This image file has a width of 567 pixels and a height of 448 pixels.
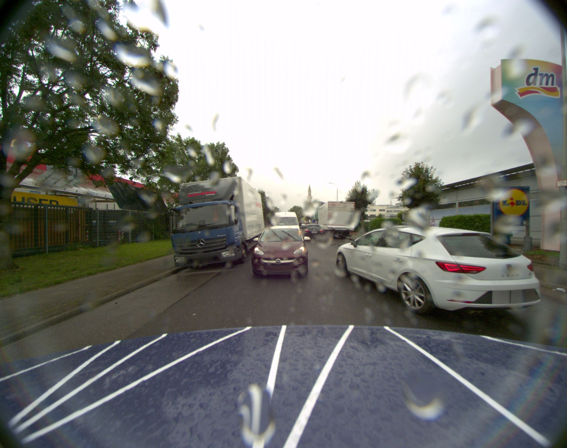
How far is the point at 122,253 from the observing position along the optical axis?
11.0 metres

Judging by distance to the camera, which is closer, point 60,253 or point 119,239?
point 60,253

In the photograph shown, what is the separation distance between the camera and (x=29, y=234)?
374 inches

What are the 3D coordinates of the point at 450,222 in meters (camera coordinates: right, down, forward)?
(9.81, -0.23, 11.78)

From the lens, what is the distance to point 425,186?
15.8 meters

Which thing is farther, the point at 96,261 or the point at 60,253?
the point at 60,253

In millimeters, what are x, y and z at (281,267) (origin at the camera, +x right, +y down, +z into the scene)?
(-81, 1157, 5530)

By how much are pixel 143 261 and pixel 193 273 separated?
4.11m

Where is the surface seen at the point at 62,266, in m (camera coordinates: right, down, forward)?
(-8.91, 1.59, 7.97)

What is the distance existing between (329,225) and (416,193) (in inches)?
292

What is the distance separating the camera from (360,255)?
4.76 m

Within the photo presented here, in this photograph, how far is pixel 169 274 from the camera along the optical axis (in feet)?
23.7

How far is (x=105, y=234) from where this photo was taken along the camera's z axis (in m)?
14.5

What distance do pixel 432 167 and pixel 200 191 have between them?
1723 centimetres

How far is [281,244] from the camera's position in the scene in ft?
20.9

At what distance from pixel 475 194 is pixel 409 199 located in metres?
6.49

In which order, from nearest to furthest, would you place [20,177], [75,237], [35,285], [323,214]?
[35,285] → [20,177] → [75,237] → [323,214]

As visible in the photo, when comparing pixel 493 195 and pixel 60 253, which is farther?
pixel 60 253

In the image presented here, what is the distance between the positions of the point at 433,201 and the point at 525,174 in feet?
18.0

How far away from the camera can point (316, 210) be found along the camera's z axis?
55.1 m

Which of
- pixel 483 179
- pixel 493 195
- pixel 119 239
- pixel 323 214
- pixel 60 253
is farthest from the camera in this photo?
pixel 323 214

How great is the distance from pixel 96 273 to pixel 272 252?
6.53m

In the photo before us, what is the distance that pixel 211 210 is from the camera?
26.7 ft
